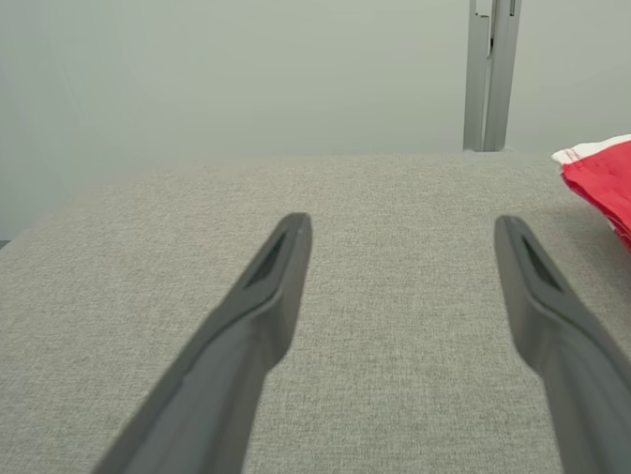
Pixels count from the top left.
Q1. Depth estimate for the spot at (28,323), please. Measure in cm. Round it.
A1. 33 centimetres from the camera.

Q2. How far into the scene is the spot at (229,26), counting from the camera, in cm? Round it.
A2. I'd say 74 centimetres.

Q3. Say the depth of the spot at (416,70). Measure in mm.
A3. Estimated at 733 millimetres.

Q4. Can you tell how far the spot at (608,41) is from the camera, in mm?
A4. 655 millimetres, roughly.

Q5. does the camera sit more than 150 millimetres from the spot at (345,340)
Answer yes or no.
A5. yes

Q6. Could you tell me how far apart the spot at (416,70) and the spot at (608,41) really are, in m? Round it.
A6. ~0.32 metres

